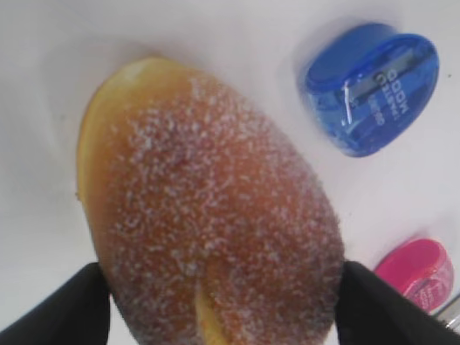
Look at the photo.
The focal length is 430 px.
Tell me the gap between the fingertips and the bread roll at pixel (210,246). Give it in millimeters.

31 mm

